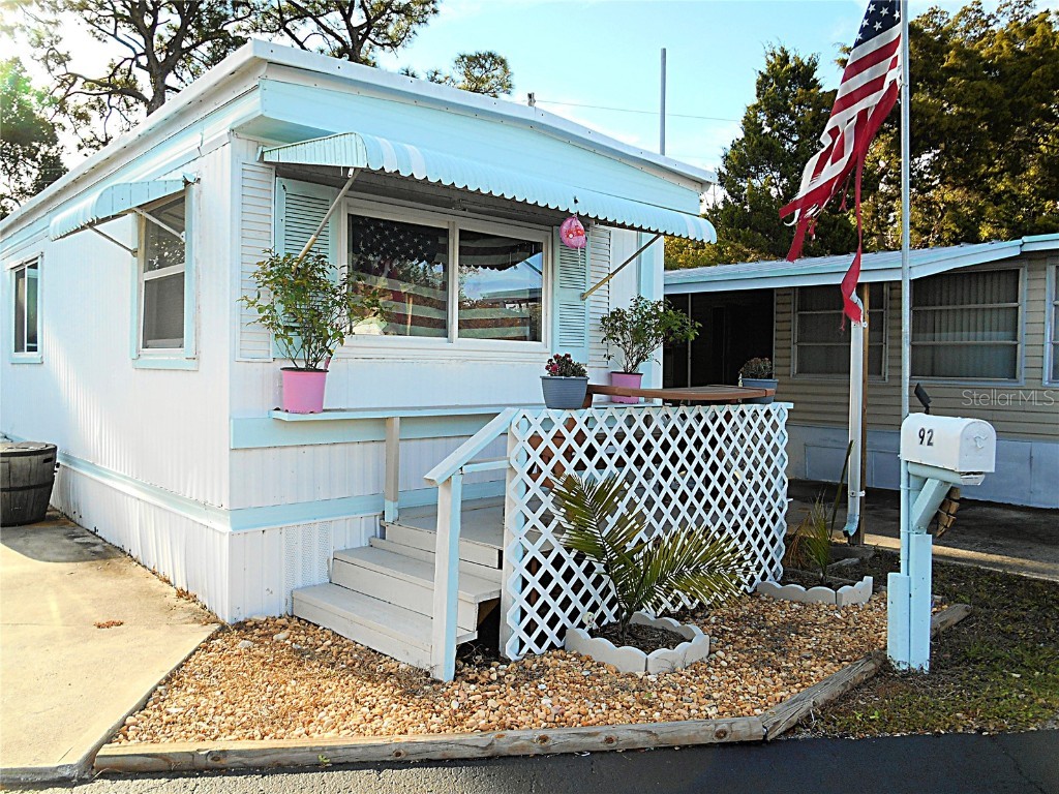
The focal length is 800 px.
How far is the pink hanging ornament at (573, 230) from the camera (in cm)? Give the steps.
Endpoints: (573, 214), (573, 250)
Physical span ≈ 19.4 cm
Span in the image = 250 - 214 = 36 px
Depth = focal length · physical span / span in the image = 800 · 19.4 / 36 = 431.1 cm
